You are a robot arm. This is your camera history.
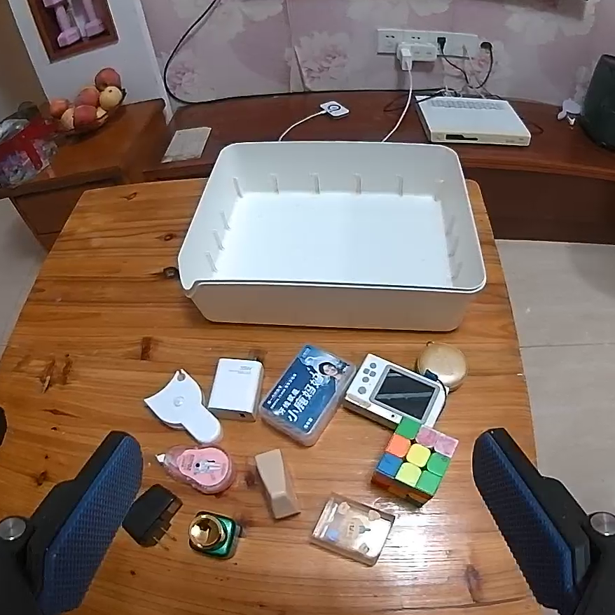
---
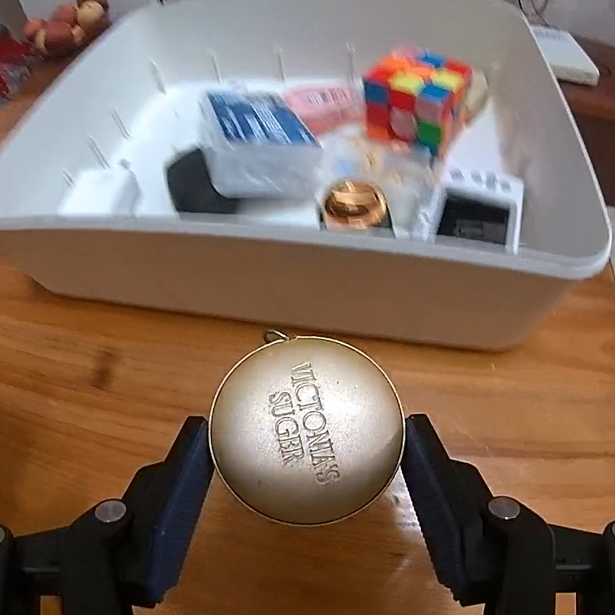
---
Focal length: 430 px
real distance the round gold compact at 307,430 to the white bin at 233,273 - 8.5 cm.
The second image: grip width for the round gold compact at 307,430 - 5.1 cm.
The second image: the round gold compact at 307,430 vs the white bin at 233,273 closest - The round gold compact.
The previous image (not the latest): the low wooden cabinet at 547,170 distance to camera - 107.0 cm.
